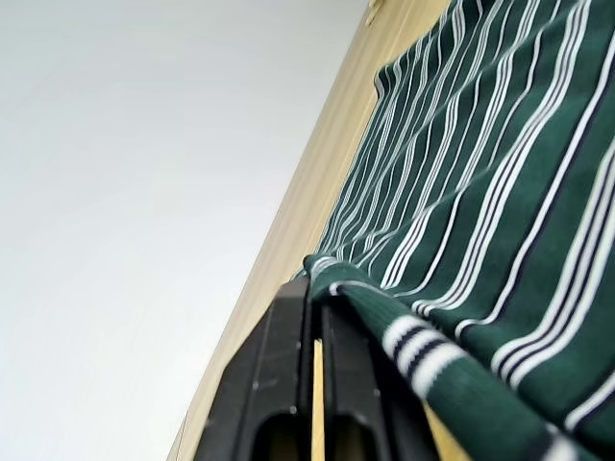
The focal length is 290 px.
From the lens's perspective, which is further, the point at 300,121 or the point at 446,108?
the point at 300,121

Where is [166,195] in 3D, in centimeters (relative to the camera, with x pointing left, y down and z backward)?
(31.8, -11.7, -64.1)

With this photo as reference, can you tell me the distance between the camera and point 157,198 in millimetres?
633

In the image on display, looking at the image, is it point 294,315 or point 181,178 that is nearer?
point 294,315

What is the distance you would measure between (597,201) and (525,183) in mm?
26

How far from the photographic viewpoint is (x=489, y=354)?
0.327 feet

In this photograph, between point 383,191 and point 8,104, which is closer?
point 383,191

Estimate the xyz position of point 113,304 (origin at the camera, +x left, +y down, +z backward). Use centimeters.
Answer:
(40.7, 11.6, -60.1)

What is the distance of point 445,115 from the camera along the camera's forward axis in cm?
20.6

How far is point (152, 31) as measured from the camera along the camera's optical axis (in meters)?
0.63

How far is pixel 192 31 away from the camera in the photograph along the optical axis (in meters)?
0.65

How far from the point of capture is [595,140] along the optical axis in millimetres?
111

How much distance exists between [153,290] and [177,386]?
22.0cm

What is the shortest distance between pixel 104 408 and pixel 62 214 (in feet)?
1.32

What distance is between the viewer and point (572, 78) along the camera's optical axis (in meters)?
0.12

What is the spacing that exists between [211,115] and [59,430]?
0.72 m

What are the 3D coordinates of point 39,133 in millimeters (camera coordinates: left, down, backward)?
(533, -227, -565)

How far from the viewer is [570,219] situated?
10.6 centimetres

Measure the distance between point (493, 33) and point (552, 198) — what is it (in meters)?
0.16

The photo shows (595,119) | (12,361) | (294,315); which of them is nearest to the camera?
(294,315)

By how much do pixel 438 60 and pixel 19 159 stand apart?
2.419 ft

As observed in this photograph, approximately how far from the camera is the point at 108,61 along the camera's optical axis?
60.3 centimetres

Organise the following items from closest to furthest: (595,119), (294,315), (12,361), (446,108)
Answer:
(294,315) → (595,119) → (446,108) → (12,361)
